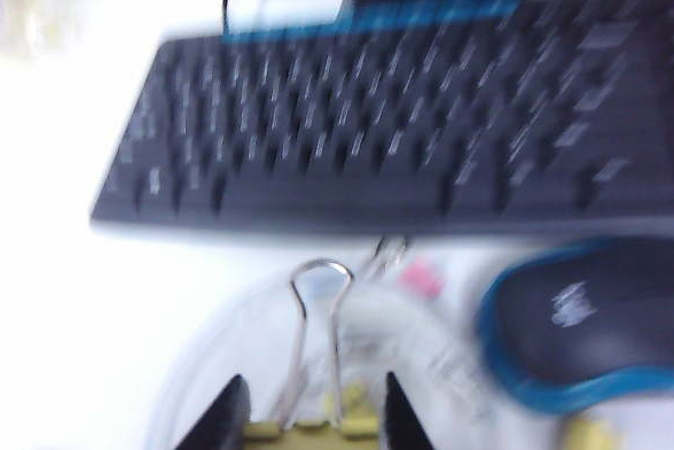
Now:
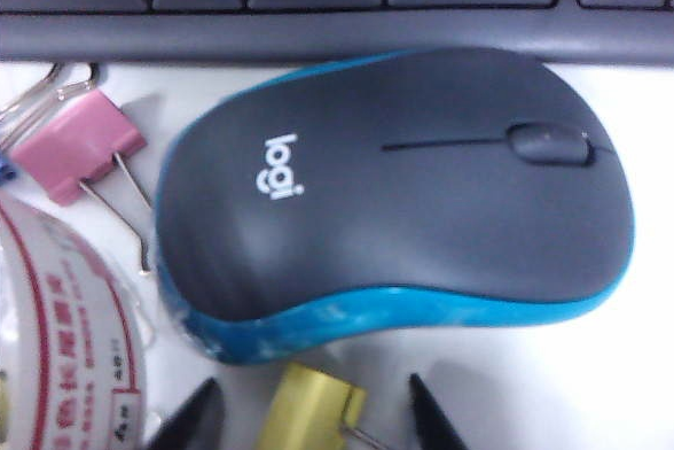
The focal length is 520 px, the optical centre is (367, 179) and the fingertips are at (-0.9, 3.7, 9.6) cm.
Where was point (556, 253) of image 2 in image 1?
out of view
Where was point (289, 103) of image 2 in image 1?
[562, 275]
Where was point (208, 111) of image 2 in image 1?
[506, 273]
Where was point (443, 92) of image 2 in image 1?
[640, 267]
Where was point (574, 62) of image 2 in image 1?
out of view
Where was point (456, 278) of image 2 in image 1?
[673, 364]
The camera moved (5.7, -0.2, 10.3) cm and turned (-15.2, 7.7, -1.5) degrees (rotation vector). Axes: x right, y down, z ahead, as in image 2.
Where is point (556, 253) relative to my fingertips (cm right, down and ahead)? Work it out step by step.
Same point in image 1: out of view, so can't triangulate
Estimated depth ≈ 9.2 cm
Right of the camera = (x - centre x) × depth / focal length = (556 - 367) × 9.2 / 520 = 3.3 cm
Down from the camera = (y - centre y) × depth / focal length = (253 - 179) × 9.2 / 520 = 1.3 cm
From the fingertips = (right, down, depth) - fingertips = (3.3, 1.3, 9.2) - (-0.9, 3.7, 9.6) = (4.2, -2.4, -0.4) cm
Between the fingers? no
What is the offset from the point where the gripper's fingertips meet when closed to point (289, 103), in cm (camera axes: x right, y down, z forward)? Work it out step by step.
Same point in image 1: (562, 275)
Lens distortion: small
With the camera's turn undone = (562, 275) rotated by (15.2, -7.7, 1.5) degrees = (483, 139)
Shift in x = 483 - 289 = 194 px
Pixels from centre = 483 - 367 = 116 px
Depth = (focal length × move right - pixels from centre × move ahead) / shift = (520 × 5.7 - 116 × 10.3) / 194 = (2964 - 1194.8) / 194 = 1769.2 / 194 = 9.1 cm
Right of the camera = (x - centre x) × depth / focal length = (289 - 367) × 9.1 / 520 = -1.4 cm
Down from the camera = (y - centre y) × depth / focal length = (103 - 179) × 9.1 / 520 = -1.3 cm
From the fingertips = (right, down, depth) - fingertips = (-1.4, -1.3, 9.1) - (-0.9, 3.7, 9.6) = (-0.5, -5.0, -0.5) cm
Between the fingers? no
